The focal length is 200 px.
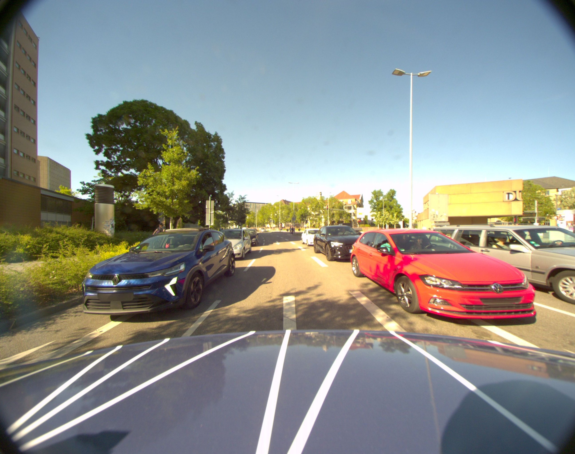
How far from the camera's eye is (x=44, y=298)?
13.7 feet

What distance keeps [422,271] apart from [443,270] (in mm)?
321

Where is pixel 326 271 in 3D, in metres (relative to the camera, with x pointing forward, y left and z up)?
(7.47, -1.41, -1.58)

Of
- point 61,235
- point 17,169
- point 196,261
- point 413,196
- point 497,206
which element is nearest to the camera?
point 196,261

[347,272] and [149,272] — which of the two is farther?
[347,272]

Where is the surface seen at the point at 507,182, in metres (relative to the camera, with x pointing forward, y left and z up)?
(26.83, -29.13, 6.24)

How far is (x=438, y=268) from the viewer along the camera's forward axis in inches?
136

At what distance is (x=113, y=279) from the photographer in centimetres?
322

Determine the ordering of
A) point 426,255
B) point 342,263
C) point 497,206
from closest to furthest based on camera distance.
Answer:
point 426,255 < point 342,263 < point 497,206

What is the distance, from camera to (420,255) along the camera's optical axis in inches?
190

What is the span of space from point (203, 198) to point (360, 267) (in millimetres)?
25796

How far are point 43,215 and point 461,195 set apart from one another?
48.5m

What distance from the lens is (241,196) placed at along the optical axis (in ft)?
108

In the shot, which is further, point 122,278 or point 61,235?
point 61,235

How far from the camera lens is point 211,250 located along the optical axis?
5338 millimetres

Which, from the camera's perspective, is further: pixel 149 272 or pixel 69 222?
pixel 69 222

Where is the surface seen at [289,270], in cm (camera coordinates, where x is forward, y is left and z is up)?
(799, -2, -162)

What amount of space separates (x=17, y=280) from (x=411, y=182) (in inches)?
705

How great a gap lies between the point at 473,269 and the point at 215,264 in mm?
5245

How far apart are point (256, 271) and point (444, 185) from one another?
1329 inches

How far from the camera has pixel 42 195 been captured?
18127 millimetres

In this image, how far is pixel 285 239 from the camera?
26572 mm

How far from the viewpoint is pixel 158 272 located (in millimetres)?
3525
